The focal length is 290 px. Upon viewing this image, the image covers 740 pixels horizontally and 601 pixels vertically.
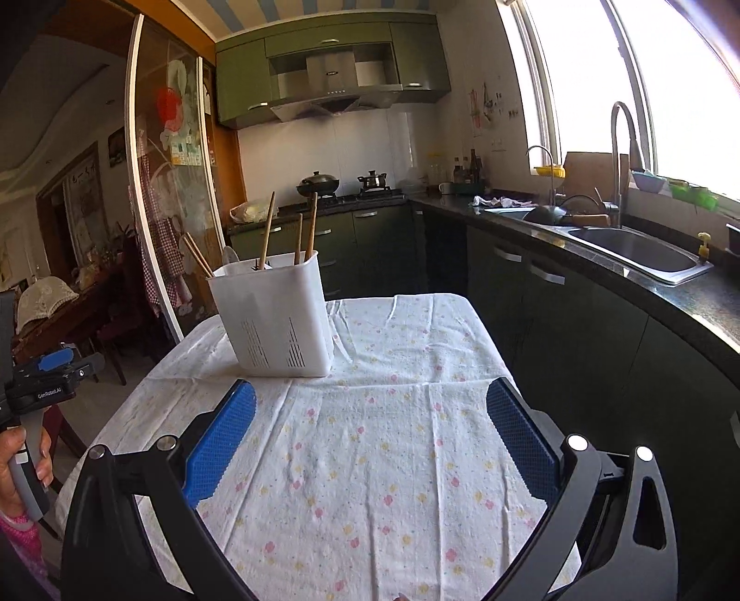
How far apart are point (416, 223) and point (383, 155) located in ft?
2.851

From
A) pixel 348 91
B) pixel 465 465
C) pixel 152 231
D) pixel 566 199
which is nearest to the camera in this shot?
pixel 465 465

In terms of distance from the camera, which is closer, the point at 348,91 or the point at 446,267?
the point at 446,267

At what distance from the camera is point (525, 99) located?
1.057 m

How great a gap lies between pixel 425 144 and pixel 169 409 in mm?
2524

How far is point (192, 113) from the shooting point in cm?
122.1

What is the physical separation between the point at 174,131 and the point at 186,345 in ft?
4.476

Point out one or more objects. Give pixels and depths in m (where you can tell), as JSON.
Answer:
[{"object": "sink", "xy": [634, 250]}, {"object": "holder", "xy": [273, 315], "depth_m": 0.329}]

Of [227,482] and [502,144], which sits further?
[502,144]

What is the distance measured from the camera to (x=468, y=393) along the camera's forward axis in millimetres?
302

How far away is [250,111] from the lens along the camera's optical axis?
61.96 inches

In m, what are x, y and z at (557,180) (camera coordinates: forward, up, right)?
(1.064, 0.610, 0.925)

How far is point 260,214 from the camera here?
6.023 ft

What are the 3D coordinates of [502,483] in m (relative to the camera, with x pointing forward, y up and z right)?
(0.191, -0.155, 0.117)

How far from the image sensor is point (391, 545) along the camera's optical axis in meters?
0.160

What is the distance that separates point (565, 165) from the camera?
0.947m

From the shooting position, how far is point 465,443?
0.793 ft

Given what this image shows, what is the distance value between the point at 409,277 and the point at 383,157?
3.468 ft
